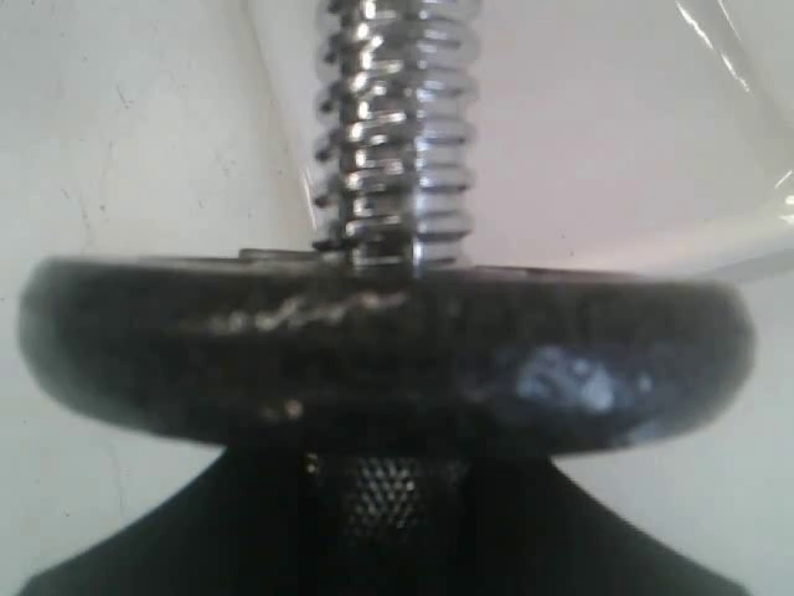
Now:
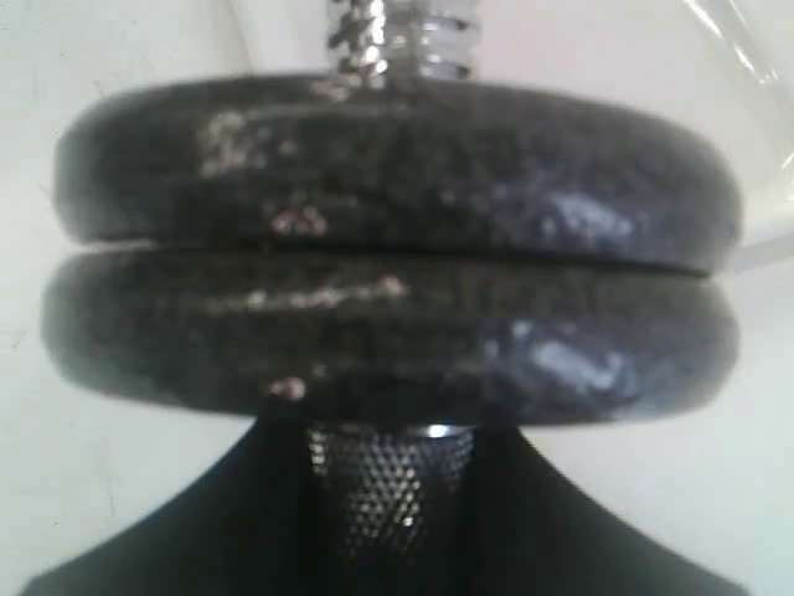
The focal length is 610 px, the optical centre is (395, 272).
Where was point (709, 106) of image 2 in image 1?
[701, 123]
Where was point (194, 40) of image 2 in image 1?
[206, 51]
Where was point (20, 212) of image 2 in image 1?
[37, 216]
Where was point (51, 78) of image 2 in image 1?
[67, 86]
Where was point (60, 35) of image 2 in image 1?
[76, 44]
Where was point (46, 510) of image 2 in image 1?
[59, 503]
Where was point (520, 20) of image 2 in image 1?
[521, 37]
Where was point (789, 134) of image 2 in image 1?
[779, 152]
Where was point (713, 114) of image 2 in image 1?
[706, 132]
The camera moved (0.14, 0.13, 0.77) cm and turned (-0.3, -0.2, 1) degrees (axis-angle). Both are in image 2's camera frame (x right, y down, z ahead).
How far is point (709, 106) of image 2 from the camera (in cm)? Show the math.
Match in image 1: (701, 123)
Lens distortion: small
Corrected for the turn = (701, 123) rotated by (0.3, 0.2, -1) degrees = (701, 114)
Parallax in x = 701 − 709 = -8 px, too small to triangulate
Estimated depth ≈ 25.2 cm
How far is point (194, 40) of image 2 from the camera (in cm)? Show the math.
Match in image 1: (206, 51)
Lens distortion: small
Corrected for the turn = (206, 51) rotated by (0.3, 0.2, -1) degrees = (204, 51)
Parallax in y = 51 − 40 = 11 px
Pixels from centre = 51 − 272 = -221 px
Depth = (focal length × move down − pixels from centre × move ahead) / parallax = (610 × 0.13 − (-221) × 0.77) / 11 = (79.3 − (-170.17)) / 11 = 249.47 / 11 = 22.7 cm
